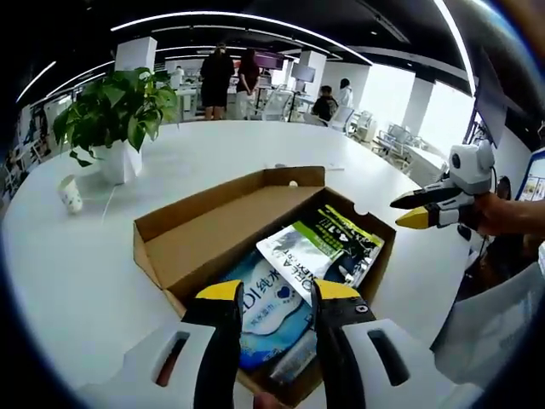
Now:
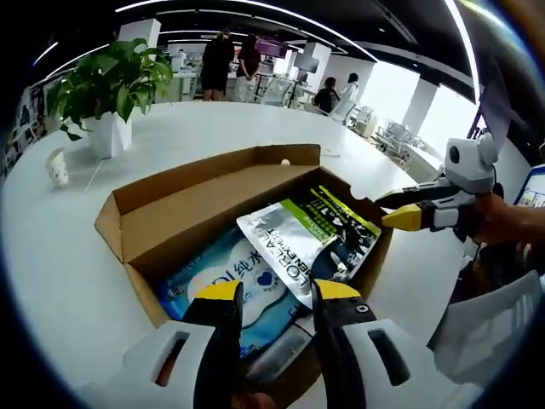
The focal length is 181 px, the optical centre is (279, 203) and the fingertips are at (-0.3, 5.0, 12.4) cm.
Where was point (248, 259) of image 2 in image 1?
[268, 277]
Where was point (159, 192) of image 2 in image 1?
[179, 219]
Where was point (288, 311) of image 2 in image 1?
[304, 318]
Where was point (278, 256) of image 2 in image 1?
[293, 273]
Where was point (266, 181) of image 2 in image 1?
[278, 205]
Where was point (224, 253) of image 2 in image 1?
[247, 273]
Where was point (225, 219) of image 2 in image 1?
[247, 243]
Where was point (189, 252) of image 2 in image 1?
[216, 275]
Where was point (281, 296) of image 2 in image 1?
[298, 305]
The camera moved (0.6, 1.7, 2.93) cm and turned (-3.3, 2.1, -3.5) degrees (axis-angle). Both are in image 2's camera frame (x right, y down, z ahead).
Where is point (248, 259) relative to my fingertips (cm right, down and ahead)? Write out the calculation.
In image 1: (268, 277)
Lens distortion: small
Without the rotation = (268, 277) rotated by (3.3, -2.1, 3.5) degrees = (258, 264)
Disparity in x = 258 - 248 = 10 px
Pixels from centre = 258 - 279 = -21 px
Depth = (focal length · move right - pixels from centre · move ahead) / disparity = (181 · 0.6 - (-21) · 2.93) / 10 = (108.6 - (-61.53)) / 10 = 170.13 / 10 = 17.0 cm
Right of the camera ≈ -3.0 cm
Down from the camera ≈ 5.5 cm
From the fingertips = (right, down, depth) - fingertips = (-3.0, 5.5, 17.0) - (-0.3, 5.0, 12.4) = (-2.7, 0.5, 4.6) cm
Would closing now pinch that exact spot? no
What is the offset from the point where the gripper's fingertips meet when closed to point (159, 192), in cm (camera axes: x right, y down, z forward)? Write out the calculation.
In image 1: (179, 219)
Lens distortion: too large to triangulate
Depth by eye ≈ 23.3 cm
Right of the camera ≈ -18.4 cm
Down from the camera ≈ -1.6 cm
From the fingertips = (right, down, depth) - fingertips = (-18.4, -1.6, 23.3) - (-0.3, 5.0, 12.4) = (-18.1, -6.6, 10.9) cm
Would closing now pinch that exact spot? no
